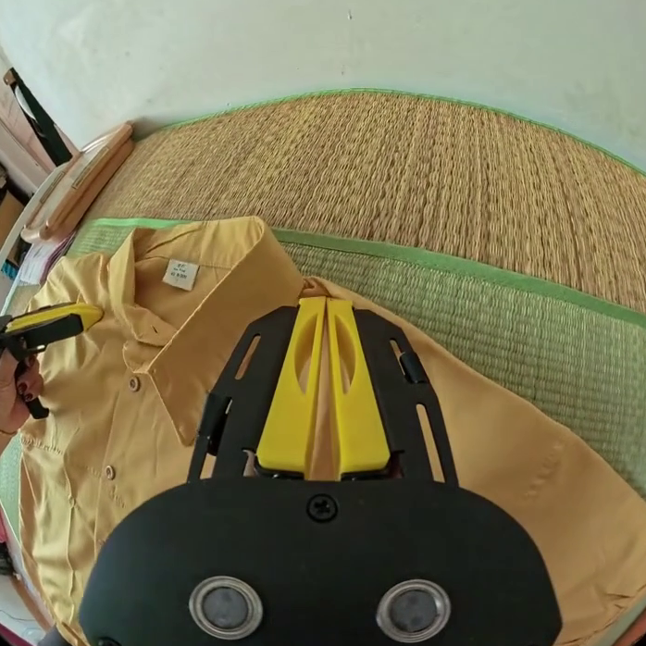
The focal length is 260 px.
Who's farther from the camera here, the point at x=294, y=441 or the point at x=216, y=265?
point at x=216, y=265
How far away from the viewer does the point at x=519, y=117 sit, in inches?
9.0
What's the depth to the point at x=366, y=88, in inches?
11.6
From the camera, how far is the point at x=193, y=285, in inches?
9.0
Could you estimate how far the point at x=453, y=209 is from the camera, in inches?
8.1
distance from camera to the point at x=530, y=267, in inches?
6.9
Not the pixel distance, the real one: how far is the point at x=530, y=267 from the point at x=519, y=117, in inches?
10.8
